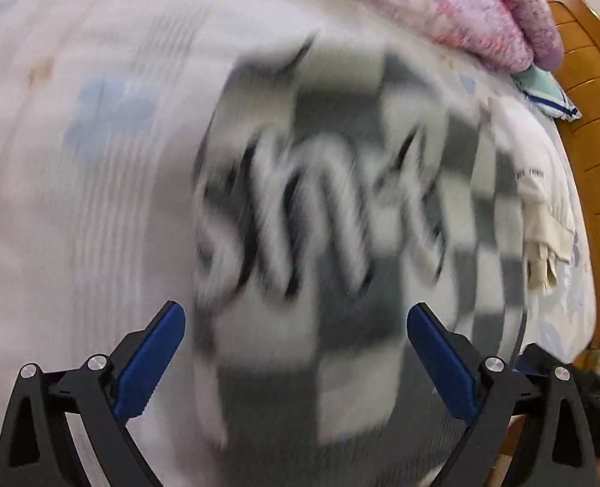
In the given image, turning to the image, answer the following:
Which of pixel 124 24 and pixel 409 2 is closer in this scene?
pixel 124 24

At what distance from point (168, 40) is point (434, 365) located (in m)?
0.321

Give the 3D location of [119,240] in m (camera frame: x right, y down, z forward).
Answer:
(-0.125, -0.001, 0.165)

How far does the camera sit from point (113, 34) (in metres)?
0.174

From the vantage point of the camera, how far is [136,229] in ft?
0.561

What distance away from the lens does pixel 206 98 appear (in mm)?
207

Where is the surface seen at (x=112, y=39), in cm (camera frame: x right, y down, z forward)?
(-18.8, -19.9, 17.4)

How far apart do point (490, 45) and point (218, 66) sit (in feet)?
1.999

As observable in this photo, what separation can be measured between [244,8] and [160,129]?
20.1 centimetres

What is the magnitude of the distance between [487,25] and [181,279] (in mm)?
720

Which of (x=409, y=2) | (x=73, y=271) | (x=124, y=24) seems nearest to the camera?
(x=73, y=271)

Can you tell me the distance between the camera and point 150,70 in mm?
189

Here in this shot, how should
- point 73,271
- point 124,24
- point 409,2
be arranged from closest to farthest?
point 73,271 < point 124,24 < point 409,2

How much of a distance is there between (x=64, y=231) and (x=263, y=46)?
0.837 feet

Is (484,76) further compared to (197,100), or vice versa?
(484,76)

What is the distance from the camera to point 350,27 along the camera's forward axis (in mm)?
303

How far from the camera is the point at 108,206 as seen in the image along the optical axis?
0.164 metres

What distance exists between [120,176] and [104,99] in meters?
0.079

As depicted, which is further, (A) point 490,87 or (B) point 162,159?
(A) point 490,87

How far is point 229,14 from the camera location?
230 mm

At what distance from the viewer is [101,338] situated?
0.485 ft

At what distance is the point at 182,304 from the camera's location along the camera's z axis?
0.177m

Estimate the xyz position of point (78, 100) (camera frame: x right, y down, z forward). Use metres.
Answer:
(-0.190, -0.118, 0.158)
